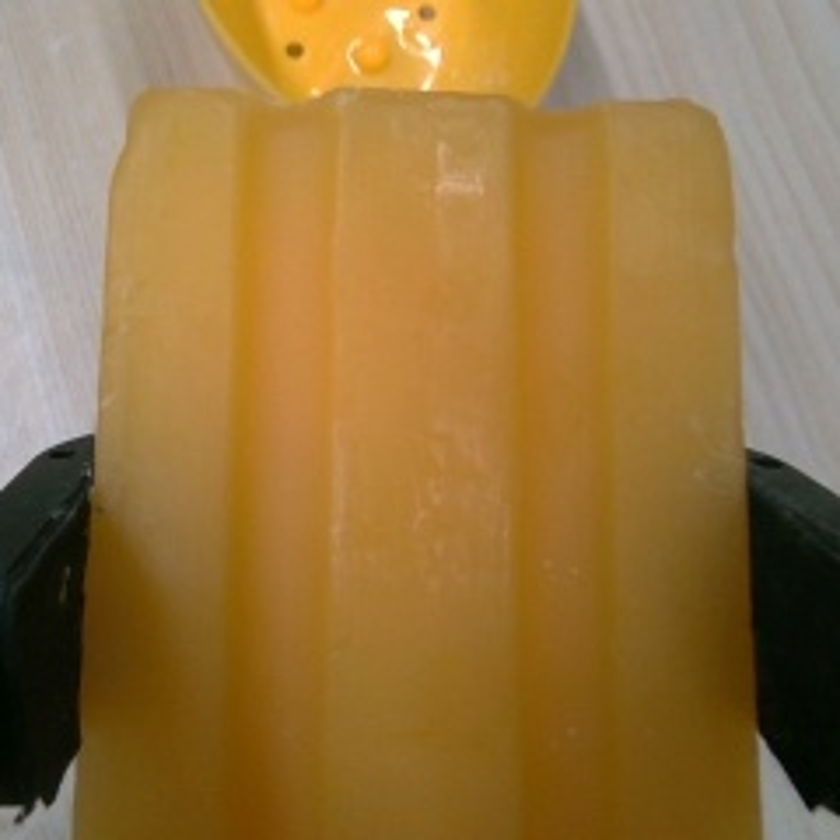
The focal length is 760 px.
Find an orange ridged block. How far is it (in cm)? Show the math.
Pixel: (414, 624)
Edges: (99, 465), (743, 465)
Apparent size = 743 - 99 = 644 px
Actual size: about 6.6 cm
Depth = focal length * actual size / apparent size = 760 * 6.6 / 644 = 7.8 cm
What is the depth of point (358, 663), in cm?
7.4
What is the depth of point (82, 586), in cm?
7.8
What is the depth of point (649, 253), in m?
0.080
